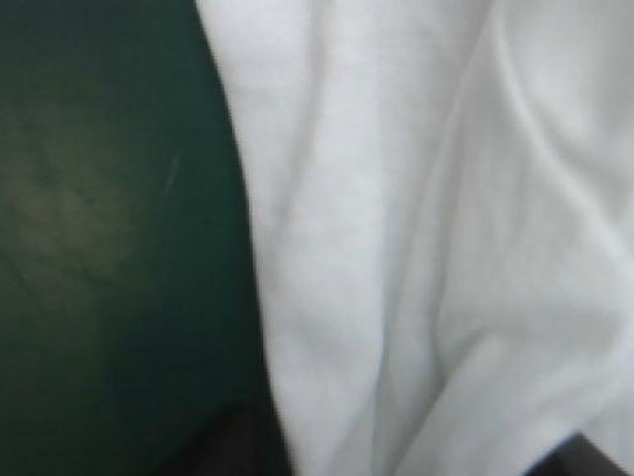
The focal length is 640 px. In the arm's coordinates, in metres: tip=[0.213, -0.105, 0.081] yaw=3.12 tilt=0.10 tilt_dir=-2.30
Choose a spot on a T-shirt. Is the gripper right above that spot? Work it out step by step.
T-shirt: at (390, 389)
Going straight down, the gripper lands at: (393, 447)
Gap right in the image ≈ 0.001 m
Gap up in the image ≈ 0.011 m
Image right, in the arm's axes = (cos(yaw), sin(yaw)) = (cos(3.12), sin(3.12)) = (-1.000, 0.022)
Image up, in the arm's axes = (-sin(yaw), cos(yaw)) = (-0.022, -1.000)
Move = gap right × image right + gap up × image up = 0.001 × (-1.000, 0.022) + 0.011 × (-0.022, -1.000) = (-0.001, -0.011) m
Goal = tip + move = (0.213, -0.105) + (-0.001, -0.011) = (0.212, -0.116) m
Length of the move = √((-0.001)² + (-0.011)²) = 0.011 m
Lined up (within 0.02 m)? 0.011 < 0.02, so yes
